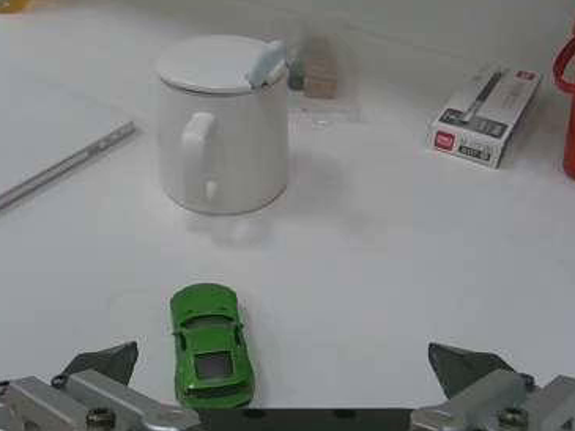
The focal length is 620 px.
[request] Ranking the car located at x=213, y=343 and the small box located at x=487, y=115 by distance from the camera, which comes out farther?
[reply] small box
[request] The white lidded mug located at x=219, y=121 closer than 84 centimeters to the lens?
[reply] yep
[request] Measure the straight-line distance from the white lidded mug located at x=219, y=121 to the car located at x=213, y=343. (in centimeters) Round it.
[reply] 14
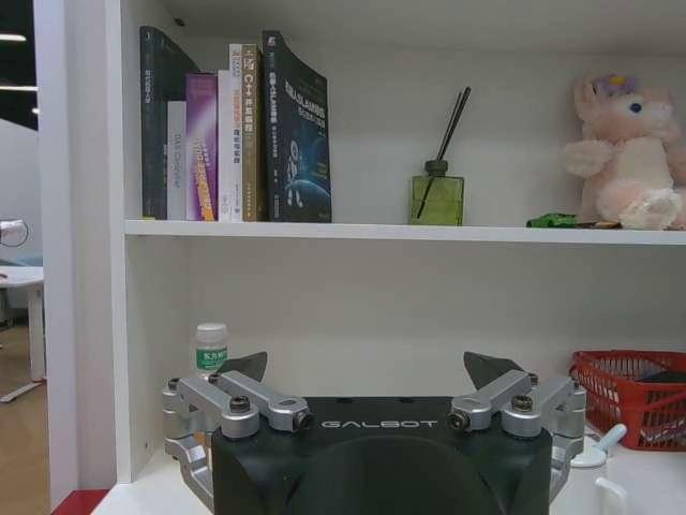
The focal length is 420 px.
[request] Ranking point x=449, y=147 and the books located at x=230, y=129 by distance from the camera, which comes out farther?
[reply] point x=449, y=147
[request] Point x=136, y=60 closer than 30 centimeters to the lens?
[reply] nope
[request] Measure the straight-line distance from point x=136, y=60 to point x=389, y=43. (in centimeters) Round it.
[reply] 41
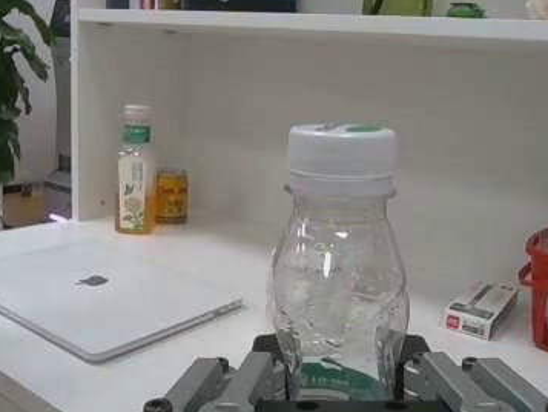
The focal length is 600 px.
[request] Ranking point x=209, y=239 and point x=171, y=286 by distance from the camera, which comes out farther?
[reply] point x=209, y=239
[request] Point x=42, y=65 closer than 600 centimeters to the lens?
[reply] yep
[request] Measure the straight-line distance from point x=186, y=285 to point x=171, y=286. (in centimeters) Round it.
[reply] 2
